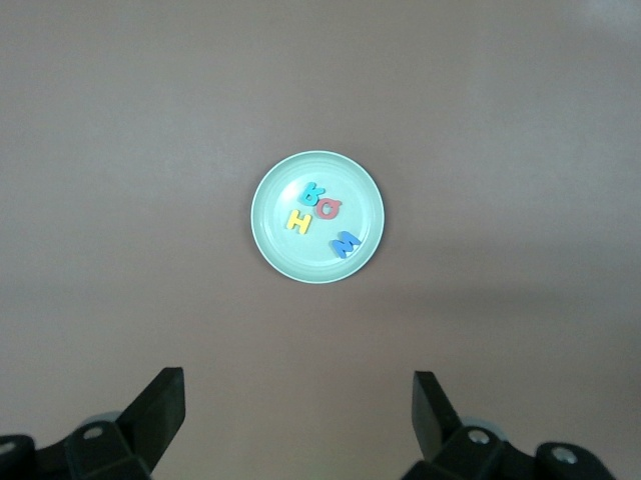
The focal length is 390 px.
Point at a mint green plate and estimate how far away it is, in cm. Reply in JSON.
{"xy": [280, 246], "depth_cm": 60.5}
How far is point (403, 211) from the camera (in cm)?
60.7
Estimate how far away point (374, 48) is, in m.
0.576
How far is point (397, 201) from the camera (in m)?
0.605
